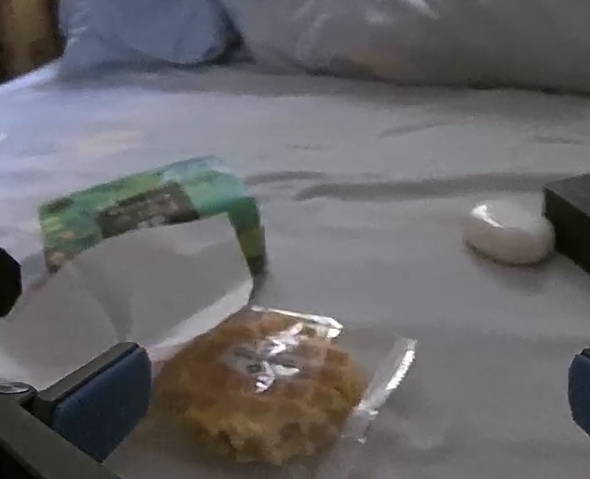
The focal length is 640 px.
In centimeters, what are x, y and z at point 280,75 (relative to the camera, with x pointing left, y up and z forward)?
(2.2, 21.8, 84.8)

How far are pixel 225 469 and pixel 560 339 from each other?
177 mm

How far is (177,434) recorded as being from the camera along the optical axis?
0.936 ft

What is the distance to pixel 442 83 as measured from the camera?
72.8 centimetres

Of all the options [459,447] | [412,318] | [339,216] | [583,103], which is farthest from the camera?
[583,103]

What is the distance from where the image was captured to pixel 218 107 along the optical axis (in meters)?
0.76

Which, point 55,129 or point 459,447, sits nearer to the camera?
point 459,447

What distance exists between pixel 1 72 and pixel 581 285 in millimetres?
1470

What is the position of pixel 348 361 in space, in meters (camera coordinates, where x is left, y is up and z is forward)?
(-0.024, -0.055, 0.291)

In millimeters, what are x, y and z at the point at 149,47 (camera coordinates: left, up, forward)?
(238, 305, 994)

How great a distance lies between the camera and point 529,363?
298 millimetres

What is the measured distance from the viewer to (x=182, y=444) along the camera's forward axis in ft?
0.92

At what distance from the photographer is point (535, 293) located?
0.35 meters

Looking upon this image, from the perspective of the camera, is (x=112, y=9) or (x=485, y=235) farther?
(x=112, y=9)

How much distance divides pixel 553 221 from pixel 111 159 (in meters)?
0.45

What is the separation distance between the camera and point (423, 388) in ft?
0.97

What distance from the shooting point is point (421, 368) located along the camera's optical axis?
31.0 cm

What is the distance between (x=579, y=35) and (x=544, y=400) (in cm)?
51.3

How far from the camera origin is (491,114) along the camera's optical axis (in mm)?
619

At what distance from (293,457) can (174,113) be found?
571 millimetres

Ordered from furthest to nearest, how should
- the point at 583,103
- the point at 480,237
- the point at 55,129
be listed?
the point at 55,129, the point at 583,103, the point at 480,237

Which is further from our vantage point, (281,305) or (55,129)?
(55,129)

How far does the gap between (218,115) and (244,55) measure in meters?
0.27
